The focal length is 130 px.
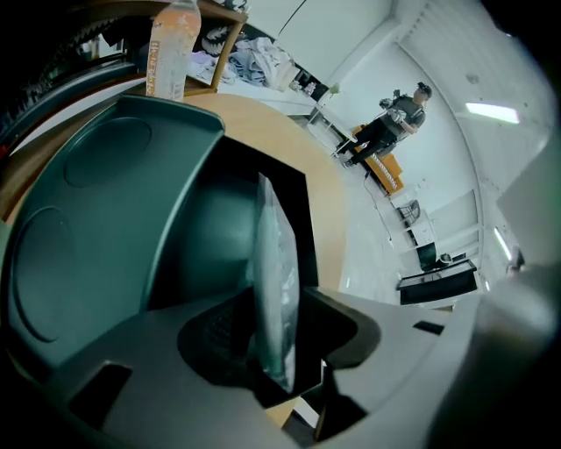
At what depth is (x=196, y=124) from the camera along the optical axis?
0.325ft

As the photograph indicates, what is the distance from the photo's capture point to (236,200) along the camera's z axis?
0.552 ft

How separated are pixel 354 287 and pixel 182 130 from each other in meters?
1.278

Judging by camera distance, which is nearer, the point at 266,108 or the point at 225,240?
the point at 225,240

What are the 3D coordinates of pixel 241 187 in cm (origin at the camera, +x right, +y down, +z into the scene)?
(-5.4, -5.4, 17.9)

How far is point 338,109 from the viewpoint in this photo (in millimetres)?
2324

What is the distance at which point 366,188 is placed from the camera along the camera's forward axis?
2.112 meters

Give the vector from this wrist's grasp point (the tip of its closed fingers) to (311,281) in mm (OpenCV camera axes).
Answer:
(23, 2, 14)

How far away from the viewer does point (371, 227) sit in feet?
5.089

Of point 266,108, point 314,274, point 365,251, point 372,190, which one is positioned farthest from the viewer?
point 372,190

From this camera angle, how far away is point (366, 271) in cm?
113.5

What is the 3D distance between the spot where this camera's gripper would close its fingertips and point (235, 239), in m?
0.080

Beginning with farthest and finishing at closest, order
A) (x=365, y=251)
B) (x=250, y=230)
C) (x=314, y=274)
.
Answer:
(x=365, y=251) > (x=250, y=230) > (x=314, y=274)

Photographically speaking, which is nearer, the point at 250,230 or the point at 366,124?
the point at 250,230

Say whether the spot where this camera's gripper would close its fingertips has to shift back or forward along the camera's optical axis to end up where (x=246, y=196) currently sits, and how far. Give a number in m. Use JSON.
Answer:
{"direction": "forward", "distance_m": 0.068}

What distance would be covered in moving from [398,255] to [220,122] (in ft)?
9.103

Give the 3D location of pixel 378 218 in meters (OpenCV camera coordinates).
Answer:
(1.564, -0.111, 1.840)

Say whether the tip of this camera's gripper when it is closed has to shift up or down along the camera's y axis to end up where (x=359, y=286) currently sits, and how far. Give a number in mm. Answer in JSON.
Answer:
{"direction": "down", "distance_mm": 479}

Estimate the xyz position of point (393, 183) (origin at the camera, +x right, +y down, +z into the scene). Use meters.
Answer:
(2.641, -0.985, 2.484)

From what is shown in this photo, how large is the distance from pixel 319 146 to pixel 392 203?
4.027 metres

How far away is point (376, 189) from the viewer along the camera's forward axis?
2.509 metres

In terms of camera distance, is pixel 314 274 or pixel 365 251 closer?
pixel 314 274

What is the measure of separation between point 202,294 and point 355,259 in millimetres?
1278

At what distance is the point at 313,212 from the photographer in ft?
0.802

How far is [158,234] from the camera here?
0.060 meters

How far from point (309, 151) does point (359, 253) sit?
118.0cm

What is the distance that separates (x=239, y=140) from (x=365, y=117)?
372.1cm
